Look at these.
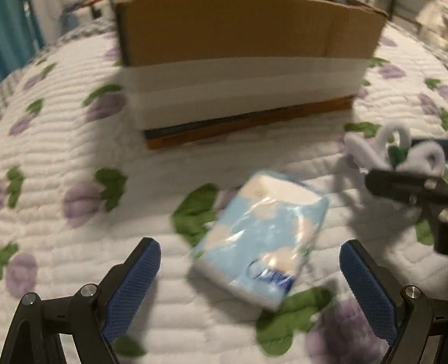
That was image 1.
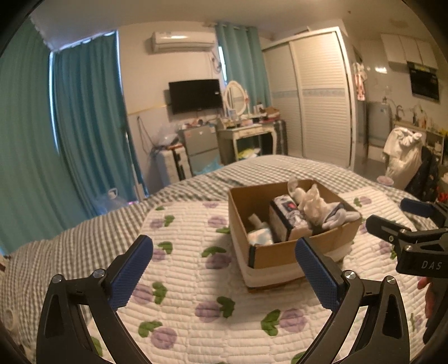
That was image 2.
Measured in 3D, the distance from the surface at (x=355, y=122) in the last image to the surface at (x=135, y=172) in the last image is 2828mm.
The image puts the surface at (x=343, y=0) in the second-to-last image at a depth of 165mm.
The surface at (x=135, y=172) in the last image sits 1928mm from the camera.
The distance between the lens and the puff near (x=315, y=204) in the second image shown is 275mm.
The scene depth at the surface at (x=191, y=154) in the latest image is 1857mm.
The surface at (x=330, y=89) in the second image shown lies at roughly 1661mm from the camera.
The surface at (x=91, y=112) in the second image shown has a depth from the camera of 1453mm.
